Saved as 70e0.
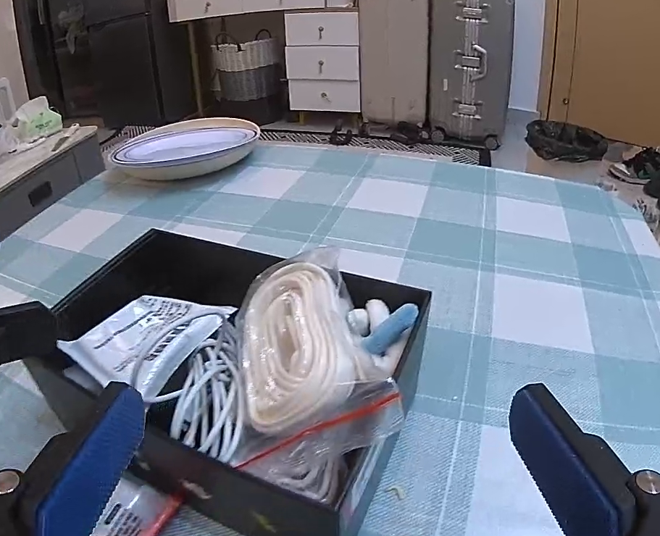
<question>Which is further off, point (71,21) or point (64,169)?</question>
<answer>Point (71,21) sits farther back.</answer>
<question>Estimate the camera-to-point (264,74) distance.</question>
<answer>Its depth is about 2.03 meters.</answer>
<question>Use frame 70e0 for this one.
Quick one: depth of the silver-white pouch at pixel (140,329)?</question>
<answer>Its depth is about 0.23 meters.</answer>
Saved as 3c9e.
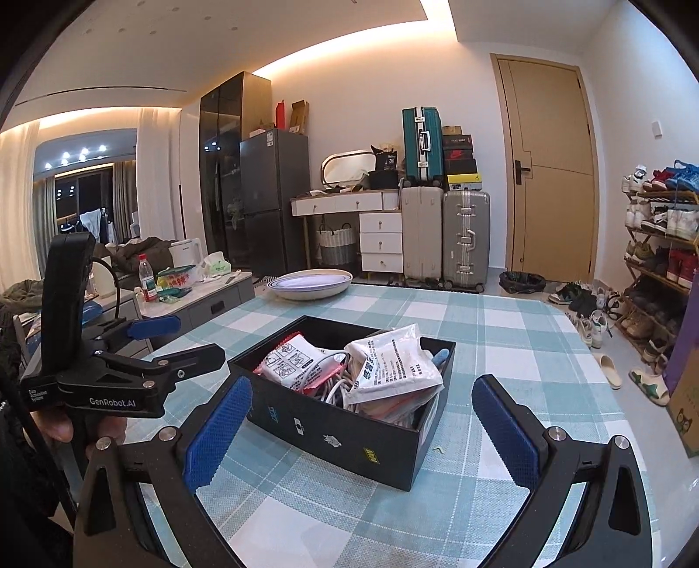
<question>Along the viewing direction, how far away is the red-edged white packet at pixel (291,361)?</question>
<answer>Maybe 0.22 meters.</answer>
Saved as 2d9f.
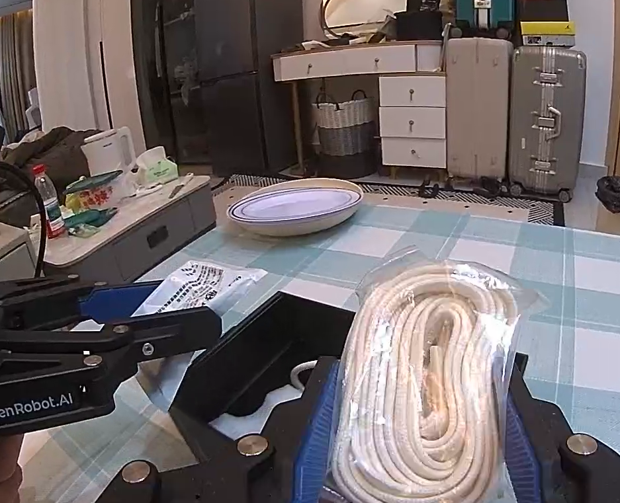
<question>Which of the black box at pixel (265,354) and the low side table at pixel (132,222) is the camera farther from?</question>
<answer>The more distant is the low side table.</answer>
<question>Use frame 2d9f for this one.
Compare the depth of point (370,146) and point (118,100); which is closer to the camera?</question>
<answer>Point (370,146) sits closer.</answer>
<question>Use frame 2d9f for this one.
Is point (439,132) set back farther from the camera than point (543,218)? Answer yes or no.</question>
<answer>Yes</answer>
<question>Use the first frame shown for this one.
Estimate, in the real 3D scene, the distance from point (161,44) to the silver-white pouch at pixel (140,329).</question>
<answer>I'd say 2.30 meters.</answer>
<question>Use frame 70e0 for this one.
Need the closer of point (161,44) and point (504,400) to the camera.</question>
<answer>That would be point (504,400).</answer>
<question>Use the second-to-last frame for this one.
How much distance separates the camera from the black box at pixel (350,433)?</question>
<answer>That's 0.17 meters.</answer>
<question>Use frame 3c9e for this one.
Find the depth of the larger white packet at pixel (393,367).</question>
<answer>Depth: 0.20 meters.</answer>
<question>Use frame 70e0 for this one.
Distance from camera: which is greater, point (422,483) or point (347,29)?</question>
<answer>Point (347,29), it's more distant.</answer>
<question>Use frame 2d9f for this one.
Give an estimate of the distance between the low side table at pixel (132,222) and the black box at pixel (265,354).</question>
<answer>Around 0.90 meters, point to point.</answer>
